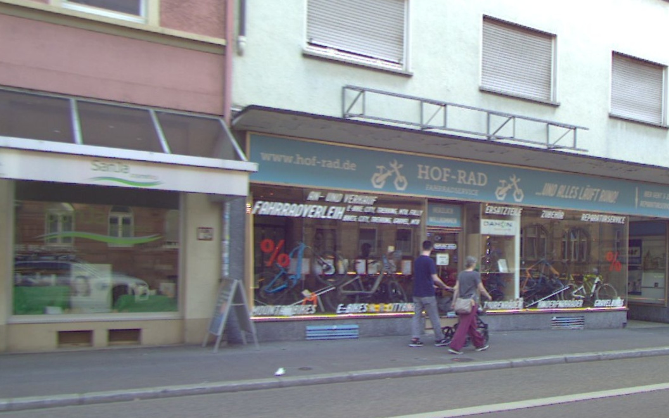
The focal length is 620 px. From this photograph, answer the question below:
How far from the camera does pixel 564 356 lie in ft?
32.9

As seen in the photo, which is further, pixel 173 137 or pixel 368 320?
pixel 368 320

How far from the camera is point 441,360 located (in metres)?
8.99

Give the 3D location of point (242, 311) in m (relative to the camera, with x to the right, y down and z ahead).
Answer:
(-1.47, 1.60, 10.17)

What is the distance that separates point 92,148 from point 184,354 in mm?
2986

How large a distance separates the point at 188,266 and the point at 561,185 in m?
8.60

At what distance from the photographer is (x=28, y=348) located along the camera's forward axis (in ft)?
30.6

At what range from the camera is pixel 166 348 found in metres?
9.62

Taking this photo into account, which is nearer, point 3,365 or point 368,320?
point 3,365

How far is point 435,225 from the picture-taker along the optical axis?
13017 mm

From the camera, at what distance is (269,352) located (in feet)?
30.8

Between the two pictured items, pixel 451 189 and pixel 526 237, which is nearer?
pixel 451 189

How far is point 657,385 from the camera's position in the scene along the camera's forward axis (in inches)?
287

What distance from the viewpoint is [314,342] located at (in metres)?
10.3

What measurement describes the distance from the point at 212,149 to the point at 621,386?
640cm

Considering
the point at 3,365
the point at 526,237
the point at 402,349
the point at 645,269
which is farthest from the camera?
the point at 526,237

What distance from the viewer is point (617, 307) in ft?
48.6

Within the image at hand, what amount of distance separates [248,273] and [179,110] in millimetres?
2892

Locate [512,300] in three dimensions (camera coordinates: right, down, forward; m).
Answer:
(3.97, 1.95, 13.47)

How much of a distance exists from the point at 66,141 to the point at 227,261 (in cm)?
330

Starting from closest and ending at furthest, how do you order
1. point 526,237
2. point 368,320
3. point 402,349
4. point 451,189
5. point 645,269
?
point 402,349 → point 368,320 → point 451,189 → point 645,269 → point 526,237

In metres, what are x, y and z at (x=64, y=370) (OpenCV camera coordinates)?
(-3.28, 1.91, 7.87)

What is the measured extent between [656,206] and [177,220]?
1205 centimetres
